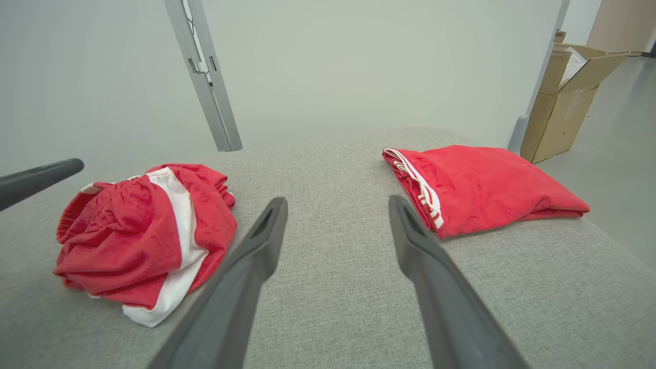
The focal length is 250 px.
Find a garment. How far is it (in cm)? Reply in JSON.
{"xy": [133, 225], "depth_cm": 21.5}
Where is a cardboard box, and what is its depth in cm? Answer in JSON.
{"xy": [568, 77], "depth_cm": 83.6}
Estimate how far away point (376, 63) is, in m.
0.705
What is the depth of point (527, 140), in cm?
105.0
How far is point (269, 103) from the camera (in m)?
0.722
